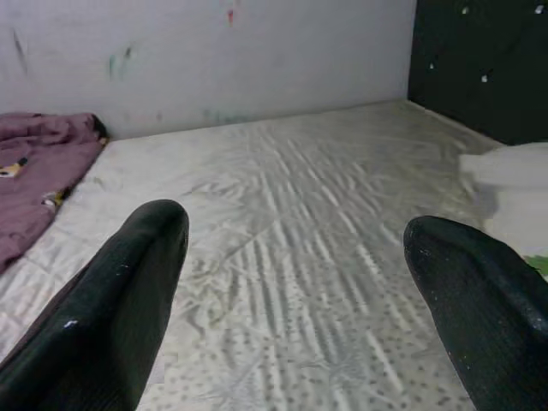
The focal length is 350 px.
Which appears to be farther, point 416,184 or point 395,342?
point 416,184

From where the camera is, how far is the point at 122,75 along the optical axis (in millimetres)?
1293

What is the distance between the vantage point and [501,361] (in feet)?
0.214

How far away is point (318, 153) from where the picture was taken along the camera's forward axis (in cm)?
110.3

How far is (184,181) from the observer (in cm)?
100.6

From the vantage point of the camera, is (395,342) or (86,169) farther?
(86,169)

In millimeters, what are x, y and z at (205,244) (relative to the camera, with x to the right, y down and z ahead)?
(-148, 82, 746)

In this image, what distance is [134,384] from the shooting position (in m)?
0.072

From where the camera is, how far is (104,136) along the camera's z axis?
134.6 centimetres

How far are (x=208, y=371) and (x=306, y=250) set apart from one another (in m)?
0.299

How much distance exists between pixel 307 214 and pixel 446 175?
1.342 feet

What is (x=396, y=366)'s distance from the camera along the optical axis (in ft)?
1.545

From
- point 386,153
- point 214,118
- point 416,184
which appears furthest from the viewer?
point 214,118

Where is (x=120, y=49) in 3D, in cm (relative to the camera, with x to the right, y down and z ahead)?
(-55.6, -56.4, 125.0)

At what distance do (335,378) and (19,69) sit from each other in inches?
56.26

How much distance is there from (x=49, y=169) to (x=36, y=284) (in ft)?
1.828

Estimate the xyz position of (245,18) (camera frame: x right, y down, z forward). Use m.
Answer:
(-0.109, -0.686, 1.270)

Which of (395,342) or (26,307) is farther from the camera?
(26,307)

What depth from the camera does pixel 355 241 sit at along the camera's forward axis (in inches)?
28.05

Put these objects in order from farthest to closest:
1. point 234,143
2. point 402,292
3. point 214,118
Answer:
point 214,118
point 234,143
point 402,292

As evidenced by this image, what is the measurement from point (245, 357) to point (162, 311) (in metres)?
0.462

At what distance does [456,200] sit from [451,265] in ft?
2.725

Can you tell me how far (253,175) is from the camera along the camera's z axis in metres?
1.001
